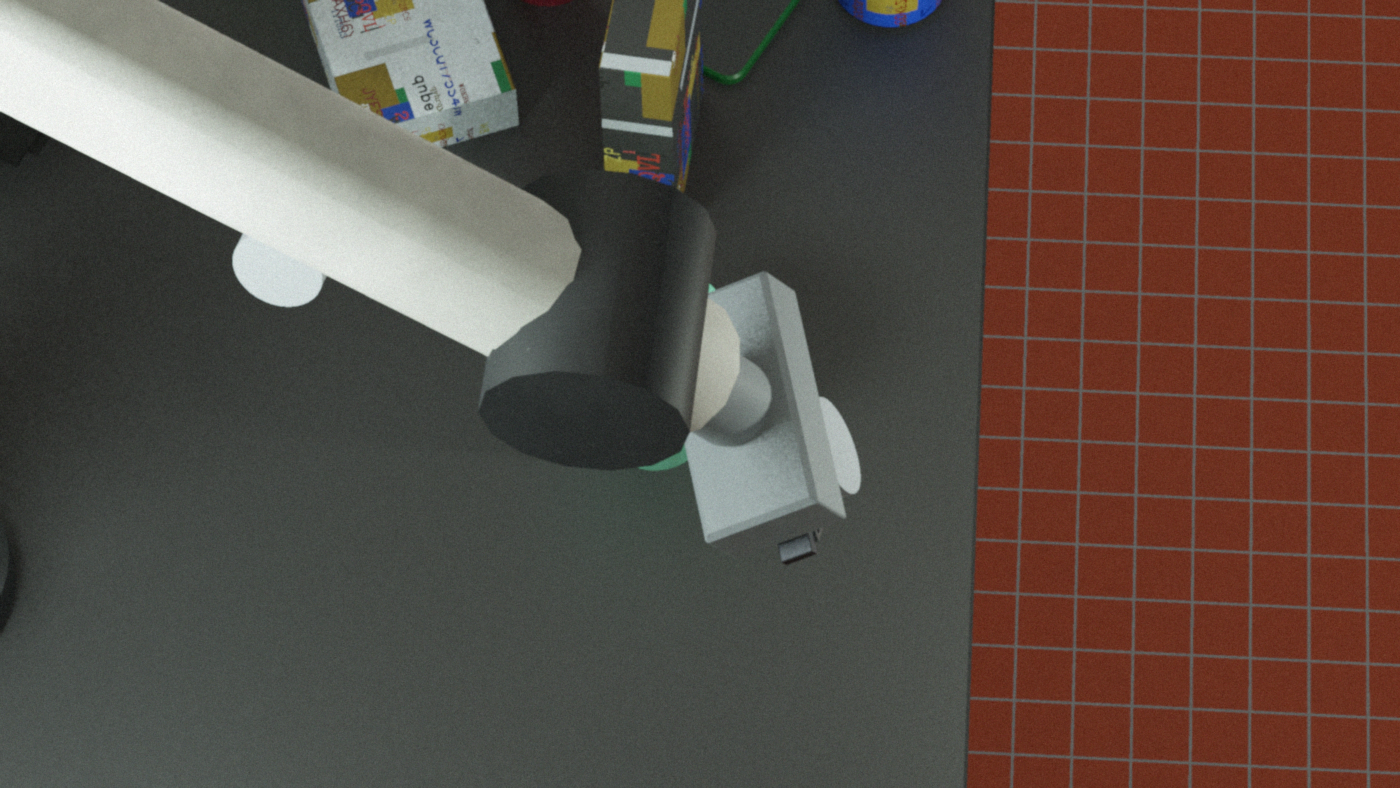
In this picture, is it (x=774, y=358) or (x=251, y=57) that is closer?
(x=251, y=57)

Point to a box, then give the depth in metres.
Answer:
(651,87), 2.477 metres

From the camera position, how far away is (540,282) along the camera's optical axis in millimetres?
2015

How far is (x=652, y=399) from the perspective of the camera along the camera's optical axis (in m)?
2.012

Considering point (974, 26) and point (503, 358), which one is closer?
point (503, 358)

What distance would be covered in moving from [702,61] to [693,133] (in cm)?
4.0

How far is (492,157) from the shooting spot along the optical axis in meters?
2.638

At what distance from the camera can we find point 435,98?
8.561ft

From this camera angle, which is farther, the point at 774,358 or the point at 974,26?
the point at 974,26

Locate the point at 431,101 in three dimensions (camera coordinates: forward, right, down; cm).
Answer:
(260.9, -14.8, -16.1)

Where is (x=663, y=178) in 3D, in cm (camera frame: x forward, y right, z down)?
(255.9, -2.0, -11.6)

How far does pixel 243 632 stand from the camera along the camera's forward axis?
2.506 m

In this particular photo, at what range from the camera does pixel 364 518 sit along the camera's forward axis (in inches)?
99.84

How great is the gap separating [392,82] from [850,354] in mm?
295

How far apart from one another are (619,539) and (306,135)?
594 millimetres

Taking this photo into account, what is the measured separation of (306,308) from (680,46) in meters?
0.266

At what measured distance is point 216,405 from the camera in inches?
101.12

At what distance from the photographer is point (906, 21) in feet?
8.743
